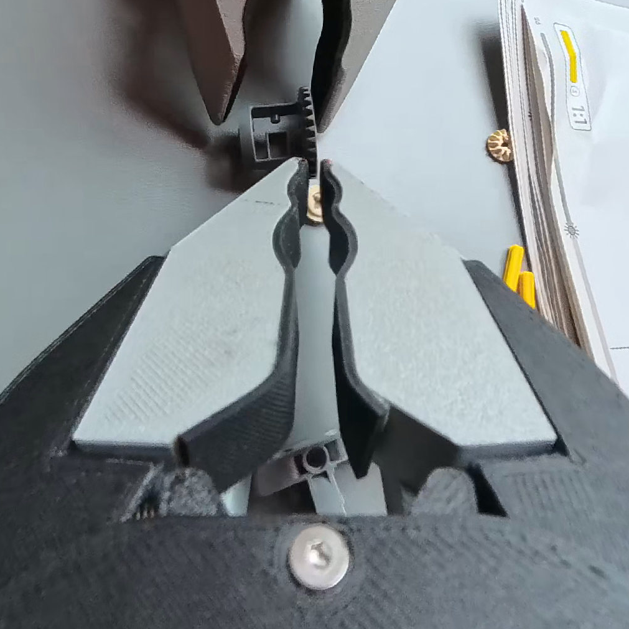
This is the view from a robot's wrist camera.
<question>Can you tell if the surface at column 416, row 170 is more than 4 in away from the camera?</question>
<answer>yes</answer>
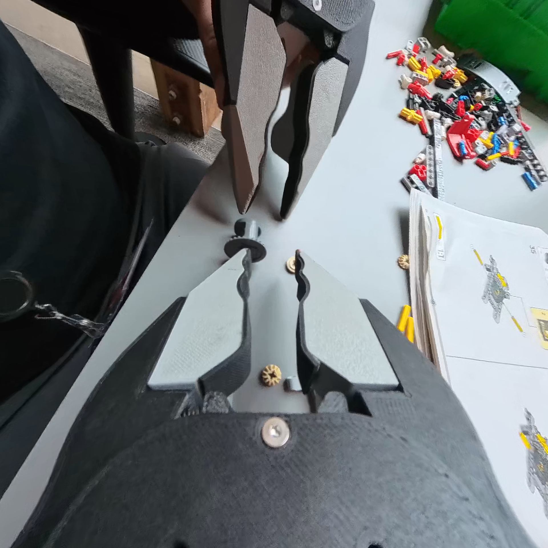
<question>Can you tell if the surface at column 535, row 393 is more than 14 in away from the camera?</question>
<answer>no</answer>
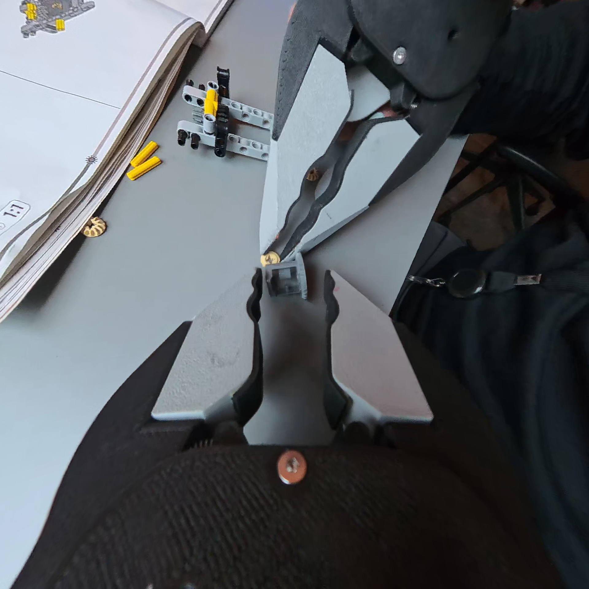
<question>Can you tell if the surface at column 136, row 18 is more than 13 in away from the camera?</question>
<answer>no</answer>
